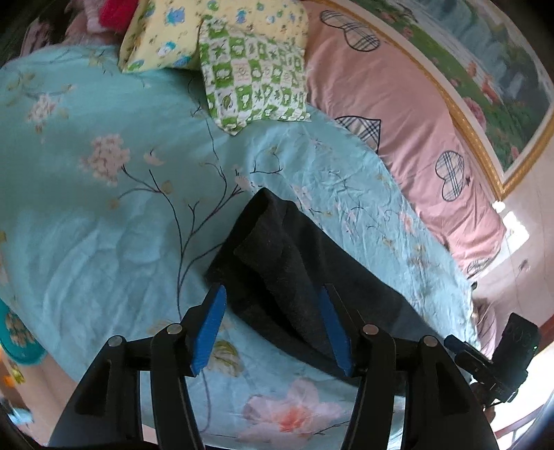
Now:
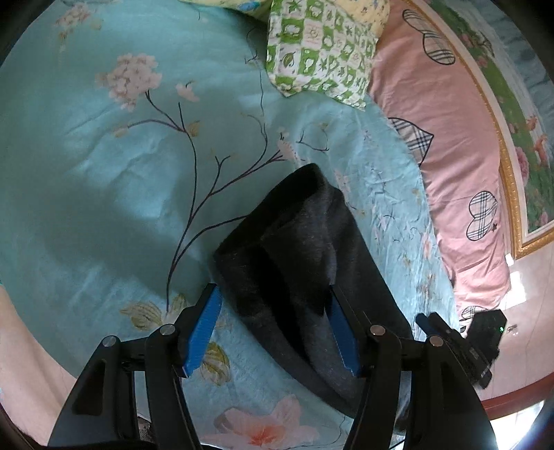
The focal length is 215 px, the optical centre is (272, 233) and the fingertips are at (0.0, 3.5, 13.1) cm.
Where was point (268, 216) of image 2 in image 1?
[238, 239]
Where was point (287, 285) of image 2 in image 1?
[262, 280]
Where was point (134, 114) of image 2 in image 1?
[119, 188]
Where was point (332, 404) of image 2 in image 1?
[347, 381]
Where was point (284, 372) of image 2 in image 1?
[290, 357]
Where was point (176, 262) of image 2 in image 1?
[180, 286]
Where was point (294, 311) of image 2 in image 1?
[275, 300]
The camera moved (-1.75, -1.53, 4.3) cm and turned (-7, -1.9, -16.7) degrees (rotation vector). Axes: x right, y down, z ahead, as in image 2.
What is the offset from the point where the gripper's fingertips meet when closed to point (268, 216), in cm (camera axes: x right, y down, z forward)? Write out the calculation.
Same point in image 1: (238, 239)
Lens distortion: small
With the camera's turn undone = (238, 239) rotated by (7, 1.9, 16.7) degrees = (249, 204)
Disparity in x = 249 − 268 = -19 px
Pixels from centre = 249 − 272 = -23 px
Depth = (focal length × move right − pixels from centre × move ahead) / disparity = (215 × (-1.75) − (-23) × 4.3) / (-19) = (-376.25 − (-98.9)) / (-19) = -277.35 / (-19) = 14.6 cm
Right of the camera = (x − centre x) × depth / focal length = (268 − 272) × 14.6 / 215 = -0.3 cm
Down from the camera = (y − centre y) × depth / focal length = (216 − 233) × 14.6 / 215 = -1.2 cm
From the fingertips = (right, down, depth) − fingertips = (-0.3, -1.2, 14.6) − (0.0, 3.5, 13.1) = (-0.3, -4.7, 1.5) cm
Is that point where the fingertips would close? no
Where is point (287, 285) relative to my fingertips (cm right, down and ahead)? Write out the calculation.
Same point in image 1: (262, 280)
Lens distortion: small
With the camera's turn undone = (262, 280) rotated by (7, 1.9, 16.7) degrees = (260, 250)
Disparity in y = 250 − 285 = -35 px
Pixels from centre = 250 − 233 = 17 px
Depth = (focal length × move down − pixels from centre × move ahead) / disparity = (215 × (-1.53) − 17 × 4.3) / (-35) = (-328.95 − 73.1) / (-35) = -402.05 / (-35) = 11.5 cm
Right of the camera ≈ 0.9 cm
Down from the camera ≈ 2.9 cm
From the fingertips = (right, down, depth) − fingertips = (0.9, 2.9, 11.5) − (0.0, 3.5, 13.1) = (0.9, -0.6, -1.6) cm
Is that point where the fingertips would close? maybe
